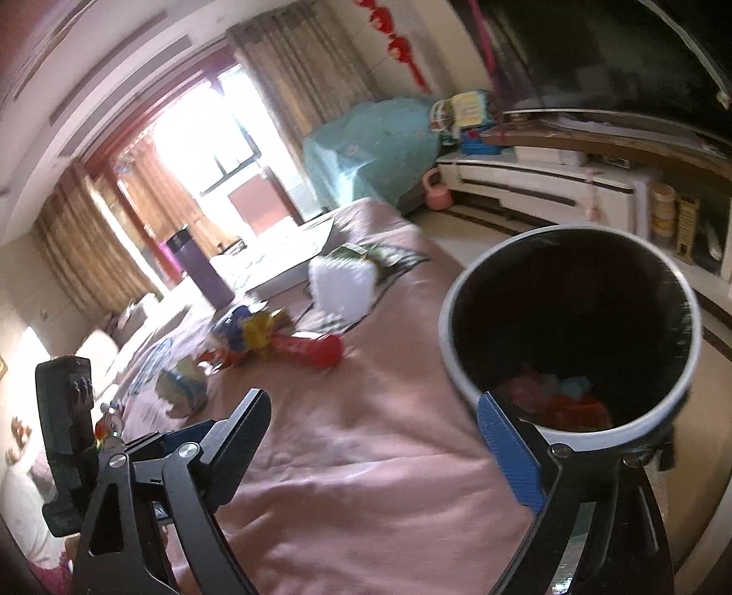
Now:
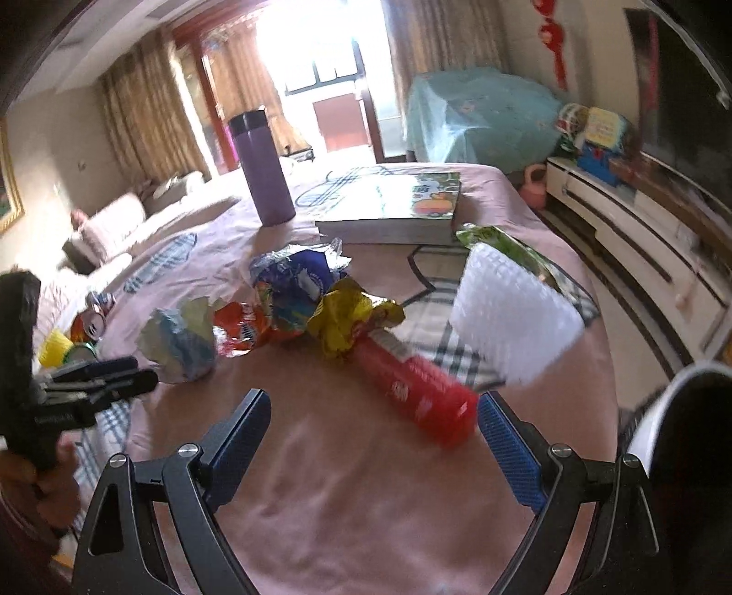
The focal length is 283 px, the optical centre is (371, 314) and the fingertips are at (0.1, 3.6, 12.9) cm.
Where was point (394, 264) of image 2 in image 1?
[297, 296]
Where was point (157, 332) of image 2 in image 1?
[166, 381]
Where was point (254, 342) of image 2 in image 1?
[224, 364]
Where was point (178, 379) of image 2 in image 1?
[188, 411]
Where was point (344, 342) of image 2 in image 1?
[264, 341]
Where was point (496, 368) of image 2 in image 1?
[350, 320]
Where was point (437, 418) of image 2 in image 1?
[317, 352]
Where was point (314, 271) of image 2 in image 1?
[245, 316]
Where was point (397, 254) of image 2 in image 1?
[298, 290]
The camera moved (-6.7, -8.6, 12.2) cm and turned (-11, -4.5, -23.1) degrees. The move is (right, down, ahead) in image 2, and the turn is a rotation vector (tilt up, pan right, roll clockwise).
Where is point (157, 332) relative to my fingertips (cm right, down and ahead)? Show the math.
Same point in image 1: (166, 381)
Lens distortion: too large to triangulate
Depth: about 17.2 cm
Right of the camera: about -16.5 cm
Down from the camera: about 1.4 cm
Offset = (right, down, depth) - fingertips = (-16.5, 1.4, 17.2) - (0.1, 3.6, 12.9) = (-16.6, -2.2, 4.3) cm
If I closed now, would that point be between the fingertips? no
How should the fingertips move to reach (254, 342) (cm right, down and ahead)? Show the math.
Same point in image 1: (224, 364)
Lens distortion: noticeable, but triangulation still works here
Without the rotation = (224, 364) rotated by (11, 4.5, 23.1) degrees = (253, 255)
Shift in y = 255 - 342 = -87 px
Pixels from centre = 255 - 314 = -59 px
Depth = (focal length * move down - pixels from centre * move ahead) / shift = (283 * (-8.6) - (-59) * 12.2) / (-87) = (-2433.8 - (-719.8)) / (-87) = -1714 / (-87) = 19.7 cm
Right of the camera: about -8.7 cm
Down from the camera: about 2.0 cm
Offset = (right, down, depth) - fingertips = (-8.7, 2.0, 19.7) - (0.1, 3.6, 12.9) = (-8.8, -1.6, 6.8) cm
If I closed now, would that point be between the fingertips? no
